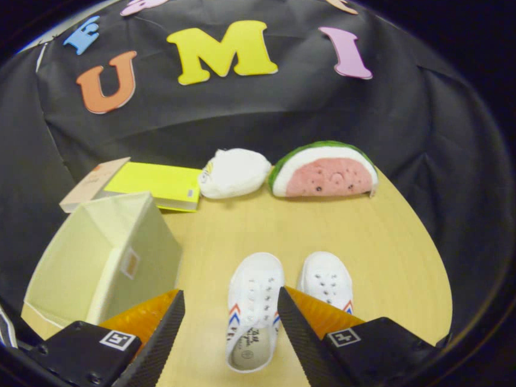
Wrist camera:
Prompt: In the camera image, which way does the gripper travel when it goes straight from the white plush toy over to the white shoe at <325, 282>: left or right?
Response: Right.

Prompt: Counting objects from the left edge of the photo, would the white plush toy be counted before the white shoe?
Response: Yes.

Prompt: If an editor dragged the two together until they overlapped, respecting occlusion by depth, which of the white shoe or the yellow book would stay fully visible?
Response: The white shoe.

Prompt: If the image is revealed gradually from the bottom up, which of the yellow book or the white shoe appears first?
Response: The white shoe.

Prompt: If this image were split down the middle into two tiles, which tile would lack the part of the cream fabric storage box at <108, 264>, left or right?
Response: Right.

